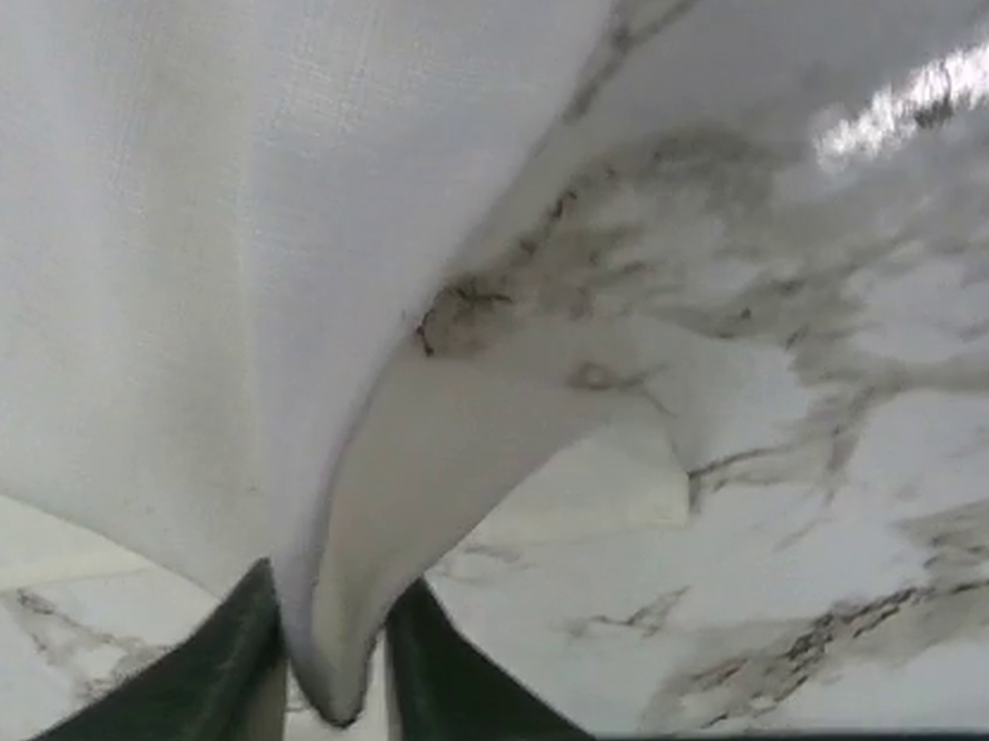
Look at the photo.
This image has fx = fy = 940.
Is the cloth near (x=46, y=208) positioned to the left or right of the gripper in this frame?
Left
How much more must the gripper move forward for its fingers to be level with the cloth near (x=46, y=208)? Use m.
0.11m
